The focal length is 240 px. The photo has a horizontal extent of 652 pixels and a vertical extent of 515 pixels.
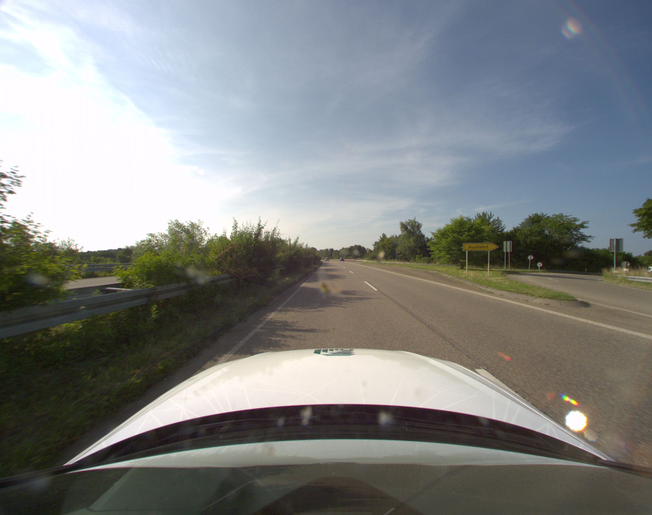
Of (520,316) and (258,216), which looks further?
(258,216)

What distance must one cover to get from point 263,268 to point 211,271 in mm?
4049

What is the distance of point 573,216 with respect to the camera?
4872 centimetres

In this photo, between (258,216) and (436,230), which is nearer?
(258,216)

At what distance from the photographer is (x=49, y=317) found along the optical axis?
303 centimetres

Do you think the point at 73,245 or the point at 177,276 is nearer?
the point at 177,276

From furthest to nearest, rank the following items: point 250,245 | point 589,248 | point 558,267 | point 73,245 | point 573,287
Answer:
point 589,248
point 558,267
point 73,245
point 573,287
point 250,245

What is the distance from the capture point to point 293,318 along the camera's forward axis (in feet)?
20.2

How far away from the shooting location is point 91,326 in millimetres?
3447

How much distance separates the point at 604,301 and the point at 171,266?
41.4 ft

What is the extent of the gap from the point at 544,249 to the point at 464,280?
4429cm

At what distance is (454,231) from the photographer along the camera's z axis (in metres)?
26.7

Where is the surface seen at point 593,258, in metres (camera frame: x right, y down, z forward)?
(53.43, 0.56, 49.66)

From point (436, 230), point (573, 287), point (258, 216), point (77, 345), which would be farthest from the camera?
point (436, 230)

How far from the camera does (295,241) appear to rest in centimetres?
1922

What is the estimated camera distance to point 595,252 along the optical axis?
50933 millimetres

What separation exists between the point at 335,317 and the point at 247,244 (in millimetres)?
5177

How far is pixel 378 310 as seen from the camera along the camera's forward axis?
6.77m

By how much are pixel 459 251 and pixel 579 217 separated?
140 ft

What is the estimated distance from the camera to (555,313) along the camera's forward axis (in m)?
6.08

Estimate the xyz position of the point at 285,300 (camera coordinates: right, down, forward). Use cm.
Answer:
(-162, 156, 869)

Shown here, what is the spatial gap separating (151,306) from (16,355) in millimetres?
1954

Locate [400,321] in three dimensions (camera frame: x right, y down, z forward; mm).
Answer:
(1625, 1509, 5697)
